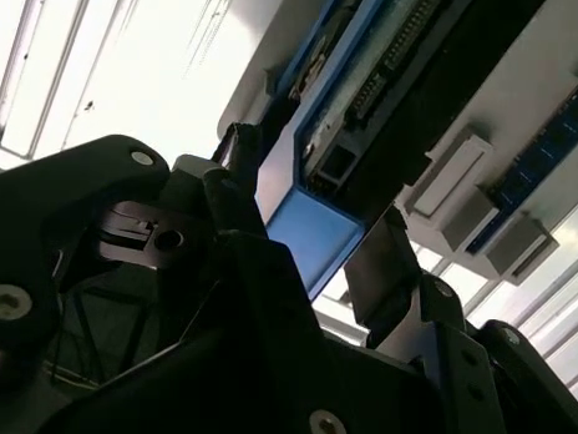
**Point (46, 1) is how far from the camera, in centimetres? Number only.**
23.5

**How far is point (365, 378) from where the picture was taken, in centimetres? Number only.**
8.6

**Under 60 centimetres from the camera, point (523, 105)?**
Yes.

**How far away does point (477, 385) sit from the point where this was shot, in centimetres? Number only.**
8.7

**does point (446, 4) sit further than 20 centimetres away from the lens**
No.

